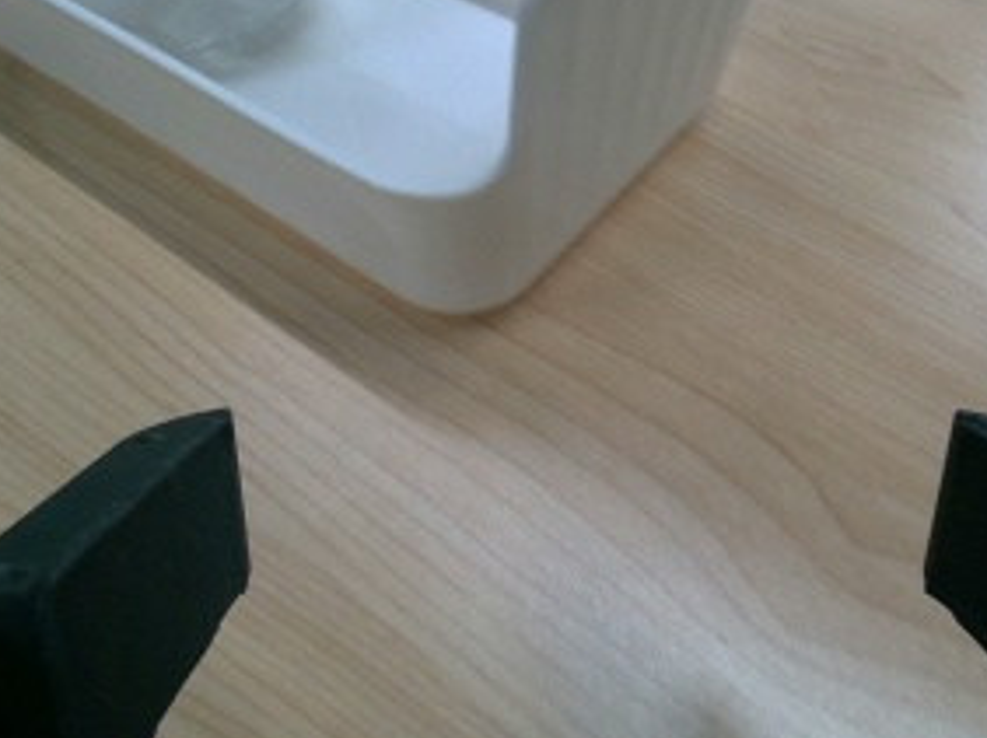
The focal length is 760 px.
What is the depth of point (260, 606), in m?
0.15
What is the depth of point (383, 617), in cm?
15.3
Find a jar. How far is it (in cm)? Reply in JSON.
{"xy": [215, 15], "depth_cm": 22.6}
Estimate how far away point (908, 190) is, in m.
0.22
